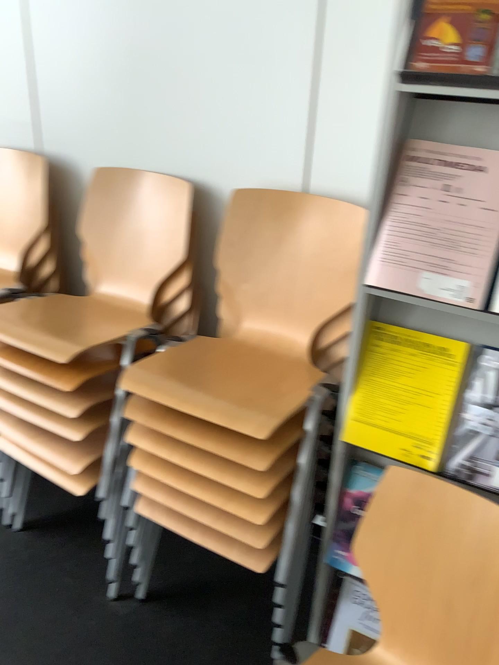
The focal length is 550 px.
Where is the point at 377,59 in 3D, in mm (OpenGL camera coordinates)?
(243, 503, -1047)

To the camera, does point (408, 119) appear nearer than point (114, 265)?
Yes

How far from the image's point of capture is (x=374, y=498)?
114 centimetres

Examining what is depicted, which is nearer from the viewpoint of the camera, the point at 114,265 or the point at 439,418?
the point at 439,418

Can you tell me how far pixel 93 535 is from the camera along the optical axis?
197 cm

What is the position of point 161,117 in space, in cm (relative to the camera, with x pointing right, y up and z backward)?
(-26, 63, -167)

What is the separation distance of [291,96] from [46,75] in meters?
0.87

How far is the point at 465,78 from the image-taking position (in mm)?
881

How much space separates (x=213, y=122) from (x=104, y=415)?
893 mm

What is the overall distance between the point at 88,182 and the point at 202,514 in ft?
3.85

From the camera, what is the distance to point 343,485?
4.33 feet

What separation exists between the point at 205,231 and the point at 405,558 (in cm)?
108

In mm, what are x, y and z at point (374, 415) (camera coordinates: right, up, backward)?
(271, -195, -1194)

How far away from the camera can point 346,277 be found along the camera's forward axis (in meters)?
1.42

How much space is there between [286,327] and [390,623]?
756mm

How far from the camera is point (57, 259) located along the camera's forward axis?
6.62 ft

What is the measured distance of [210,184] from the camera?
1.66 meters

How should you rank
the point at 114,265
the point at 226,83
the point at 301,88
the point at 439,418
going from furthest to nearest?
1. the point at 114,265
2. the point at 226,83
3. the point at 301,88
4. the point at 439,418

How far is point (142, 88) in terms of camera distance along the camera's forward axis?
167 cm

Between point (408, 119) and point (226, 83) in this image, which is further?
point (226, 83)

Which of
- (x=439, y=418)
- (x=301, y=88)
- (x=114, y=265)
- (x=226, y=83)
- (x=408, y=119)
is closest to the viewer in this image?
(x=408, y=119)

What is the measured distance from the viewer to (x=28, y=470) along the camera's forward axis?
6.36 feet

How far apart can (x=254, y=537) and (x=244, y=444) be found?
0.89 ft
